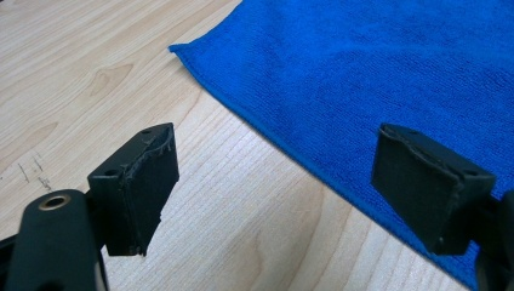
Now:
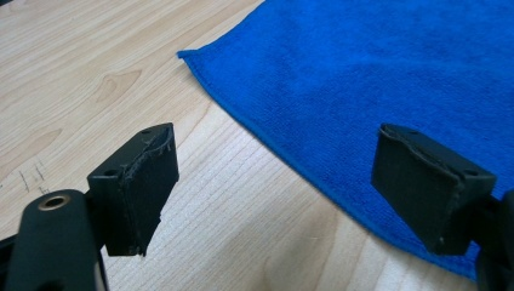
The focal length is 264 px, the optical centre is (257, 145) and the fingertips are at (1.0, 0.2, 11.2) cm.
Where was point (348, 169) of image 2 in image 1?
[335, 149]
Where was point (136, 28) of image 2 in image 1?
[126, 24]
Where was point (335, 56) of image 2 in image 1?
[319, 43]
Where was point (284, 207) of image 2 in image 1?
[274, 185]
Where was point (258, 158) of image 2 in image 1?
[248, 141]
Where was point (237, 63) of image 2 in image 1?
[227, 54]
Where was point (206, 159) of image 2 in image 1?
[199, 144]
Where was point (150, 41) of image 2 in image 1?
[141, 36]
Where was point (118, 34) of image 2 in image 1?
[108, 30]
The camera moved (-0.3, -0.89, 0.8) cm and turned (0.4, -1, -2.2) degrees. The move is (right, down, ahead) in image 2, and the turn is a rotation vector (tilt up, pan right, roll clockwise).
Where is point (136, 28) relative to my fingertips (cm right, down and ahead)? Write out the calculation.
Match in image 1: (126, 24)
Lens distortion: small
Corrected for the turn = (126, 24) rotated by (-0.4, 1, 2.2) degrees = (137, 22)
Shift in y = 22 - 28 = -6 px, too small to triangulate
Depth by eye: about 22.4 cm
Right of the camera: about -10.3 cm
Down from the camera: about -10.1 cm
From the fingertips = (right, down, depth) - fingertips = (-10.3, -10.1, 22.4) - (1.0, 0.2, 11.2) = (-11.3, -10.3, 11.2) cm
Between the fingers? no
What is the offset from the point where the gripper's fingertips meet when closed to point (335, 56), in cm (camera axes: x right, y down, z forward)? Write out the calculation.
Match in image 1: (319, 43)
Lens distortion: small
Corrected for the turn = (319, 43) rotated by (-0.4, 1, 2.2) degrees = (328, 47)
Shift in y = 47 - 56 = -9 px, too small to triangulate
Depth by eye: about 18.9 cm
Right of the camera = (x - centre x) * depth / focal length = (335 - 257) * 18.9 / 264 = 5.6 cm
Down from the camera = (y - centre y) * depth / focal length = (56 - 145) * 18.9 / 264 = -6.4 cm
From the fingertips = (right, down, depth) - fingertips = (5.6, -6.4, 18.9) - (1.0, 0.2, 11.2) = (4.6, -6.6, 7.7) cm
Between the fingers? no
